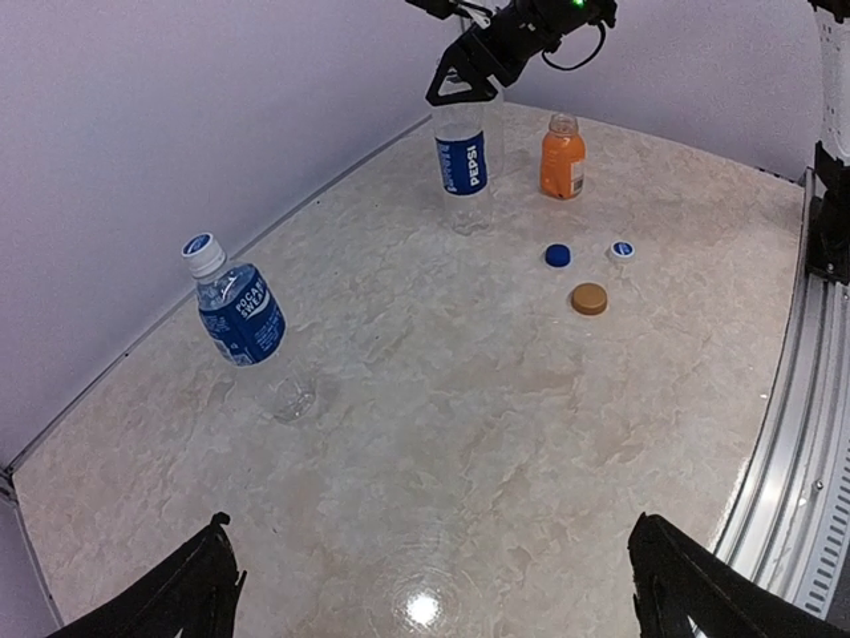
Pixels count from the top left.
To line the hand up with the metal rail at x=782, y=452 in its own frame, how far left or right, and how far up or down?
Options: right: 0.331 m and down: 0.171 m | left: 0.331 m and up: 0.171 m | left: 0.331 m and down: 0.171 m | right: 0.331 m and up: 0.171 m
right: 0.331 m and down: 0.171 m
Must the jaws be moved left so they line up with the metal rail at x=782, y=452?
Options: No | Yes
No
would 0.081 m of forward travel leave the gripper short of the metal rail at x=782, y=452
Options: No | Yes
Yes
